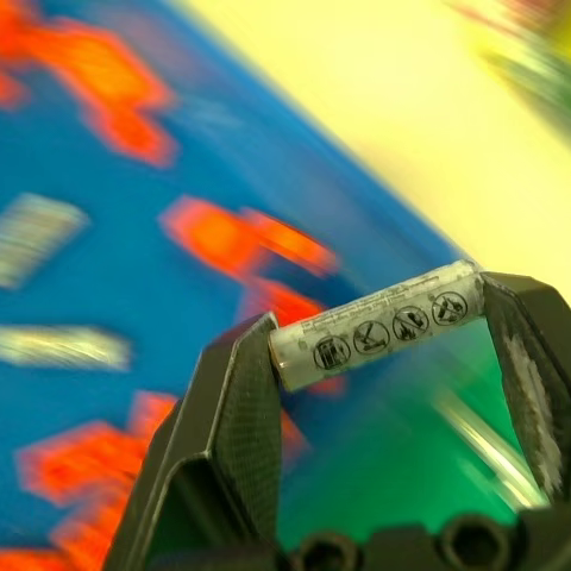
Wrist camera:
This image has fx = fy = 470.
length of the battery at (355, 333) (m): 0.048
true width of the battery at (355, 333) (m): 0.013
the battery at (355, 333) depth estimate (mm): 100
